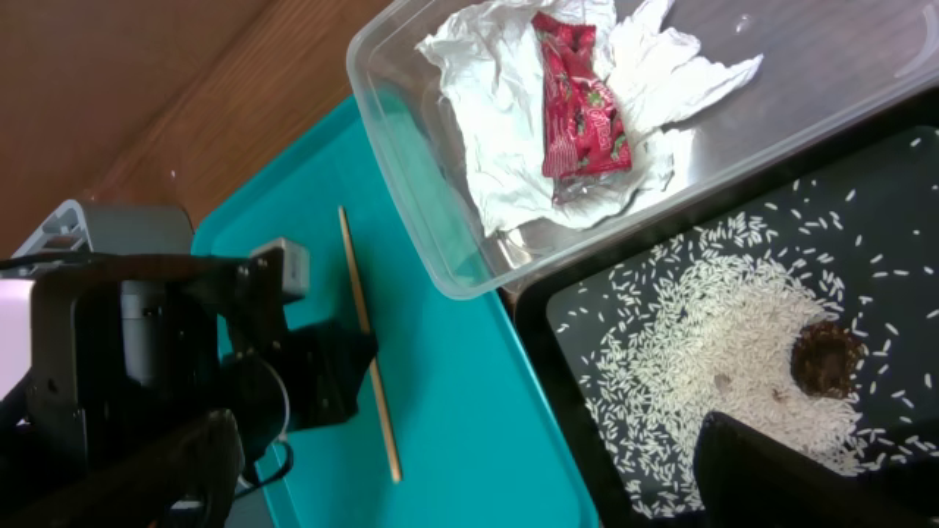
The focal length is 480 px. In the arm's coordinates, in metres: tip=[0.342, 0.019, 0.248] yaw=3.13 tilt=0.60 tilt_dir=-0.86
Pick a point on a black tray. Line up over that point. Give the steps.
Black tray: at (885, 132)
Spot straight below the gripper: (620, 316)
Offset right in the picture: about 0.142 m
Offset up in the picture: about 0.110 m
Picture right, in the arm's axes = (cos(yaw), sin(yaw)) = (cos(3.13), sin(3.13)) = (-1.000, 0.012)
Picture up, in the arm's axes = (-sin(yaw), cos(yaw)) = (-0.012, -1.000)
Move = offset right * picture right + offset up * picture up = 0.142 * (-1.000, 0.012) + 0.110 * (-0.012, -1.000) = (-0.143, -0.108) m
Goal = tip + move = (0.342, 0.019) + (-0.143, -0.108) = (0.199, -0.089) m
Distance to move = sqrt((-0.143)^2 + (-0.108)^2) = 0.179 m
Lined up to begin with (within 0.02 m)? 0.179 >= 0.02, so no
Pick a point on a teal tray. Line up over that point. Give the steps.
Teal tray: at (487, 462)
Spot straight below the gripper: (620, 316)
Offset right in the picture: about -0.098 m
Offset up in the picture: about -0.117 m
Picture right, in the arm's axes = (cos(yaw), sin(yaw)) = (cos(3.13), sin(3.13)) = (-1.000, 0.012)
Picture up, in the arm's axes = (-sin(yaw), cos(yaw)) = (-0.012, -1.000)
Move = offset right * picture right + offset up * picture up = -0.098 * (-1.000, 0.012) + (-0.117) * (-0.012, -1.000) = (0.099, 0.116) m
Goal = tip + move = (0.342, 0.019) + (0.099, 0.116) = (0.441, 0.135) m
Distance to move = sqrt(0.099^2 + 0.116^2) = 0.153 m
Lined up to begin with (within 0.02 m)? 0.153 >= 0.02, so no
